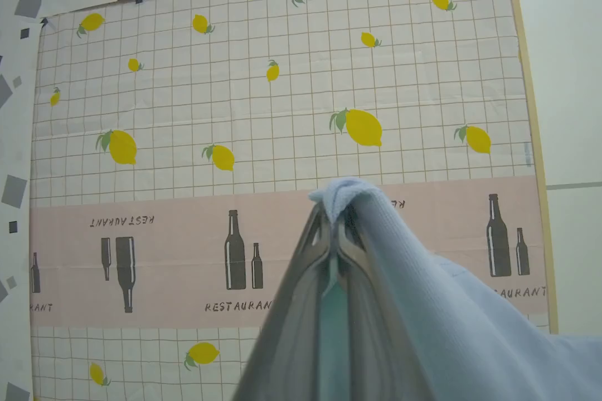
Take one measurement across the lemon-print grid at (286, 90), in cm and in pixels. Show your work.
Real size ≈ 123.2 cm
Edge pixels: (35, 107), (521, 75)
Size in pixels = √((521 − 35)² + (107 − 75)²) = 487 px
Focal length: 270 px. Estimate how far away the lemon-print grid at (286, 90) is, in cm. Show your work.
Distance = focal length × real size / size in pixels = 270 × 123.2 / 487 = 68.3 cm
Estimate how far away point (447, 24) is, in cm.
64.1
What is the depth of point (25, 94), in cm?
68.5
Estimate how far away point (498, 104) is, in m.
0.618
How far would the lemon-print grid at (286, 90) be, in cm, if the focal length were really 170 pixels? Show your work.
Distance = focal length × real size / size in pixels = 170 × 123.2 / 487 = 43.0 cm
